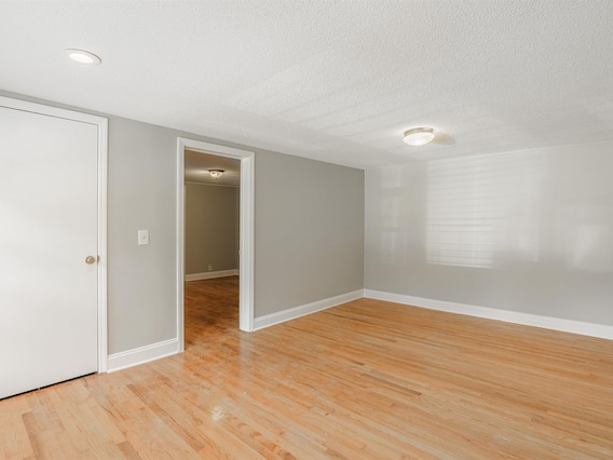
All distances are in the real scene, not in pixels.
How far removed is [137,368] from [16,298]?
1.12 metres

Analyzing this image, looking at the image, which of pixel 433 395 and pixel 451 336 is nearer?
pixel 433 395

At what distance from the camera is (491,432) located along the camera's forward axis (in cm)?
211

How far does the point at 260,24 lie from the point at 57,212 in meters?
2.19

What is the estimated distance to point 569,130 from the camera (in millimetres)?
3448

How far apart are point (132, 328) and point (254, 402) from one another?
1.41 m

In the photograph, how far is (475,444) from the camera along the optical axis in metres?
1.99

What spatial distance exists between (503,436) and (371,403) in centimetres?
81

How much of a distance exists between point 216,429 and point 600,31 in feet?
9.92

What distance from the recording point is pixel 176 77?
2.12 m

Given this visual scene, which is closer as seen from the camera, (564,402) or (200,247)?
(564,402)

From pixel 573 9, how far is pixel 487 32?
0.33 meters

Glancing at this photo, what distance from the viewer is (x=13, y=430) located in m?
1.99

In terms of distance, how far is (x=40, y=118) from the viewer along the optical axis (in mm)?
2474

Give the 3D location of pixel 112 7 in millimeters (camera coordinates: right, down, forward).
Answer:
(-863, -990, 1425)

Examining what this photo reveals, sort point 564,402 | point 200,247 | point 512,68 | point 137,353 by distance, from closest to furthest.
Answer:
1. point 512,68
2. point 564,402
3. point 137,353
4. point 200,247

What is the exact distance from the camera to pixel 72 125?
2.63 m

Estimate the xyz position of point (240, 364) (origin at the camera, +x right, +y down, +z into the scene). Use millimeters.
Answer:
(-623, 1249, 3038)

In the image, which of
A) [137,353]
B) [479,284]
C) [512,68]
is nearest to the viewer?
[512,68]

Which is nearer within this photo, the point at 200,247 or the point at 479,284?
the point at 479,284

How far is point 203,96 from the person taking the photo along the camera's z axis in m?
2.45

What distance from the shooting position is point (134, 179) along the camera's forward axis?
2978 mm

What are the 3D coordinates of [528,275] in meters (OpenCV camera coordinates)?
(2.86, 0.59, 4.40)
